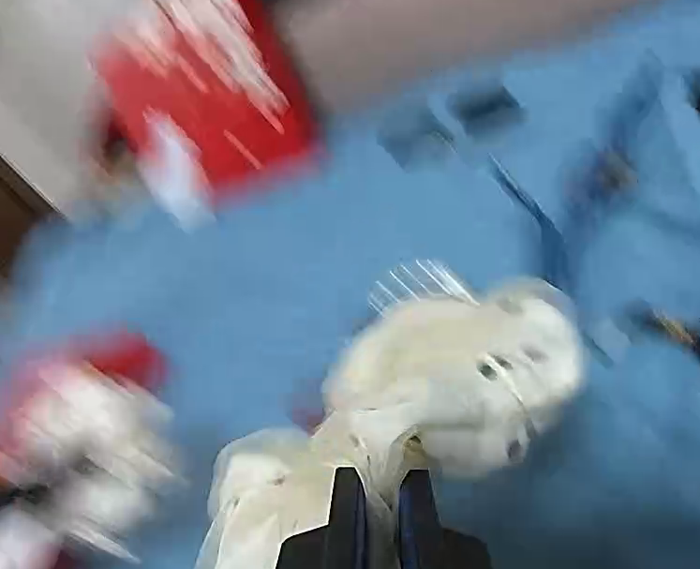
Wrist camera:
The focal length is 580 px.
(1) How far is the spot at pixel (573, 501) from where the picture was taken? Use a full sentence.
Solution: From the lens, the spot at pixel (573, 501) is about 0.196 m away.
(2) How much more distant from the viewpoint is the spot at pixel (549, 204) than the spot at pixel (560, 543)? Use a full sentence.
Solution: The extra depth of the spot at pixel (549, 204) over the spot at pixel (560, 543) is 0.136 m.
(3) What's the z-distance of the spot at pixel (635, 355) from the camera? Use a full sentence.
Solution: The spot at pixel (635, 355) lies at roughly 0.221 m from the camera.
(4) For the spot at pixel (167, 164) and the spot at pixel (256, 382), which is farther from the camera? Use a full sentence.
Solution: Depth comparison of the spot at pixel (167, 164) and the spot at pixel (256, 382): the farther is the spot at pixel (167, 164).
(5) Tell me the distance from the viewpoint to the spot at pixel (350, 531). Use a full sentence.
Solution: The picture puts the spot at pixel (350, 531) at a depth of 0.092 m.
(6) The spot at pixel (560, 543) from the spot at pixel (549, 204), distance? Use a full sentence.
Solution: In the real scene, the spot at pixel (560, 543) and the spot at pixel (549, 204) are separated by 0.201 m, point to point.
